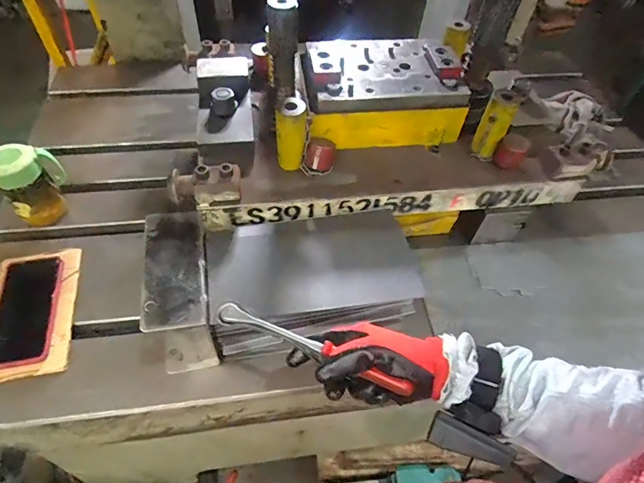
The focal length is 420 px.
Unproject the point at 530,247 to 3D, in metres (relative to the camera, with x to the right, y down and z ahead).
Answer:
(0.357, 0.010, 0.717)

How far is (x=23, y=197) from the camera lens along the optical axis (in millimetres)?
657

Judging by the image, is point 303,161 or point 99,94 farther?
point 99,94

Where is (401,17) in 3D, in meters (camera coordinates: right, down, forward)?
(0.248, -0.699, 1.307)

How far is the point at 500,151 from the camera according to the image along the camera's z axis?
638 mm

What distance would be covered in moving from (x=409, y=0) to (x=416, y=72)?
0.781 metres

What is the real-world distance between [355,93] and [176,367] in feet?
1.473

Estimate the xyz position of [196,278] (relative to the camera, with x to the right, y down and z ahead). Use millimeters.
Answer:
(-149, 44, 497)

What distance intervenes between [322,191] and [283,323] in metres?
0.199

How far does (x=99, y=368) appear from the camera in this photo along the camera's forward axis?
569 millimetres

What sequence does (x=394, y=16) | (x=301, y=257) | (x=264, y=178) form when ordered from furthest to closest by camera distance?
(x=394, y=16) > (x=264, y=178) > (x=301, y=257)

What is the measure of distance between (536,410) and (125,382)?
49.0 cm

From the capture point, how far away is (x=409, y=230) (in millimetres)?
677

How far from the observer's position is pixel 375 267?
1.808 feet

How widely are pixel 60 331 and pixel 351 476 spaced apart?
38.24 inches

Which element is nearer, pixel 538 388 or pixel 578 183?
pixel 538 388

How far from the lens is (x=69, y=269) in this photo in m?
0.636

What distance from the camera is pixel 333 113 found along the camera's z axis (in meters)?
0.592

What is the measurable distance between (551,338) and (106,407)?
2.040 ft

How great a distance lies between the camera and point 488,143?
2.072ft

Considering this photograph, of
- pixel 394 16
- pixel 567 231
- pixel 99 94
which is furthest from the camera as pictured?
pixel 394 16

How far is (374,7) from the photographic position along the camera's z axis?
52.53 inches
